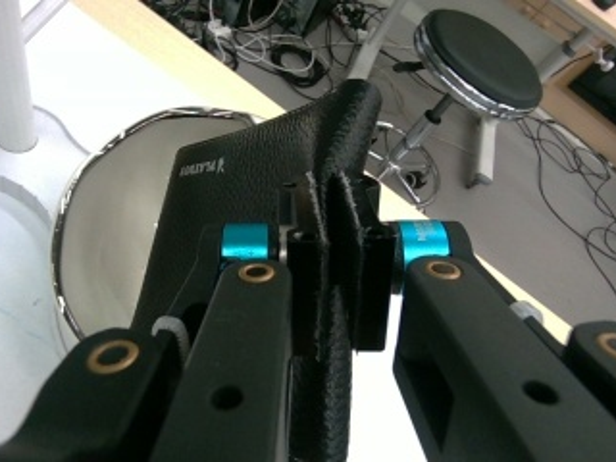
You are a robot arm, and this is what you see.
Prompt: Find the dish and give the pixel. Answer "unknown" if you can't see it.
Response: (x=76, y=222)

